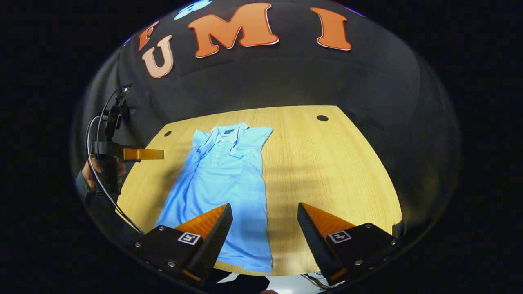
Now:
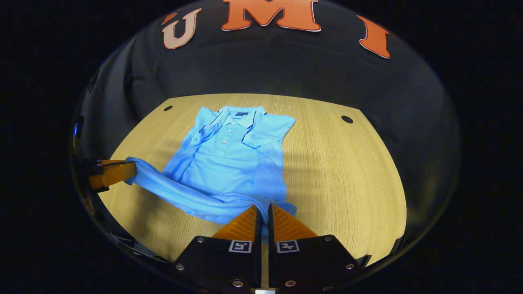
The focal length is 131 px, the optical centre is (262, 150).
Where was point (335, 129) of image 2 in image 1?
[310, 130]
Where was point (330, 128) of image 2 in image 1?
[305, 130]
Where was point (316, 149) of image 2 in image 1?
[291, 151]
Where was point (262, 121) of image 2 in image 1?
[245, 135]
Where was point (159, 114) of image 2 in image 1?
[161, 139]
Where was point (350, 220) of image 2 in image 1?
[326, 206]
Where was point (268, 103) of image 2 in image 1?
[250, 118]
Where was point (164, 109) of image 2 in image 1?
[164, 135]
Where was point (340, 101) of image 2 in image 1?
[316, 101]
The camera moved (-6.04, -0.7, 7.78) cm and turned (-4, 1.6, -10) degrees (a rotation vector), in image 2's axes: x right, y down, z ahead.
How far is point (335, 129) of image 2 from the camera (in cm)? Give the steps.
Same point in image 1: (310, 130)
Lens distortion: too large to triangulate
Depth by eye ≈ 37.2 cm
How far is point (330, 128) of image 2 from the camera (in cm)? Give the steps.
Same point in image 1: (305, 130)
Lens distortion: too large to triangulate
Depth by eye ≈ 37.4 cm
